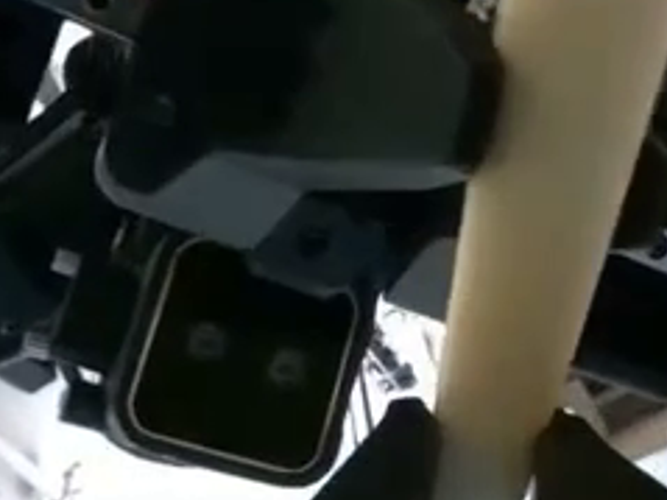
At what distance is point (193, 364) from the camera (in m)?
0.19

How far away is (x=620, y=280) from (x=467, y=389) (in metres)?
0.11

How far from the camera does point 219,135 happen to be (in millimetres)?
135

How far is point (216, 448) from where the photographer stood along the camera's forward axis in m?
0.19

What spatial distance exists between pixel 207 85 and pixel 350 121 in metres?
0.04

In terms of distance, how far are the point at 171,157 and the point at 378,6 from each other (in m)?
0.05

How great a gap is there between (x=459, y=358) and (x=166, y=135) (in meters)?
0.07

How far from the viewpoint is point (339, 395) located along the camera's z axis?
0.20 meters

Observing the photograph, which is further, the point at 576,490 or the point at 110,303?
the point at 110,303

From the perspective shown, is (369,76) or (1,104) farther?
(1,104)

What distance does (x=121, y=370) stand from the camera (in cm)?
18.3

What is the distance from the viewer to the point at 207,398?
0.614ft

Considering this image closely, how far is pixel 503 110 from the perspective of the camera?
0.273 feet

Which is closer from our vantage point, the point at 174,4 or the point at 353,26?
the point at 353,26

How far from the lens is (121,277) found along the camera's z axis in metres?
0.19

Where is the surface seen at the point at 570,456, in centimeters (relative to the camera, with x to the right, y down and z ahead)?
(2.4, 2.1, 8.9)

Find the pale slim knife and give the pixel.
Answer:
(567, 199)

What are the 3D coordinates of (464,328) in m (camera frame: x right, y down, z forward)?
(0.014, 0.008, 0.093)
